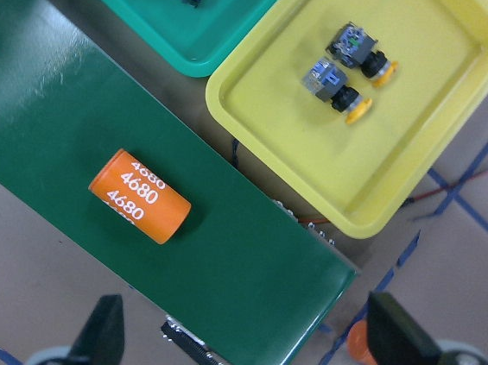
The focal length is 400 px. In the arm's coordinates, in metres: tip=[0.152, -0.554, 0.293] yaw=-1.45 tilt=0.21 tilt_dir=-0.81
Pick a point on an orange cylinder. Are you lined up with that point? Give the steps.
Orange cylinder: at (128, 187)
Where the gripper would land: (186, 227)
Offset right in the image ≈ -0.053 m
Offset up in the image ≈ 0.041 m
Image right, in the arm's axes = (cos(yaw), sin(yaw)) = (cos(-1.45), sin(-1.45)) = (0.121, -0.993)
Image up, in the arm's axes = (-sin(yaw), cos(yaw)) = (0.993, 0.121)
Move = offset right · image right + offset up · image up = -0.053 · (0.121, -0.993) + 0.041 · (0.993, 0.121) = (0.034, 0.058) m
Goal = tip + move = (0.152, -0.554) + (0.034, 0.058) = (0.186, -0.496) m
Length of the move = √(0.034² + 0.058²) = 0.067 m
Lined up (within 0.02 m)? 0.067 ≥ 0.02, so no
